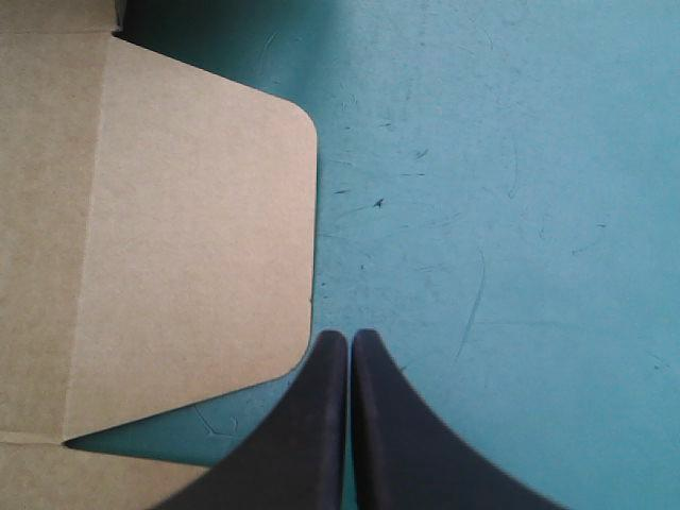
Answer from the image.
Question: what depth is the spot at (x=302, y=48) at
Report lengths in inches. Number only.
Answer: 10.7

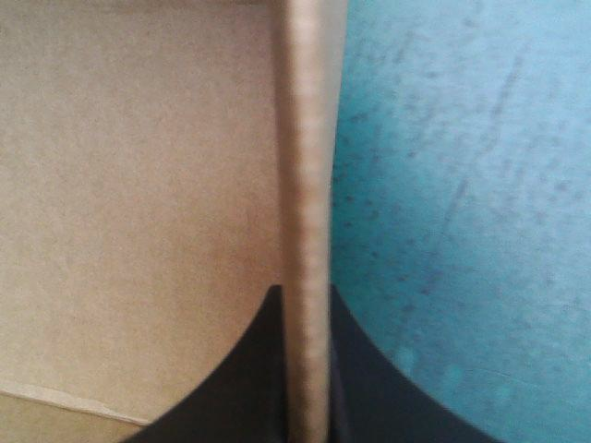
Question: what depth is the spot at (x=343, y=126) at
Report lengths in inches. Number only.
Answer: 8.3

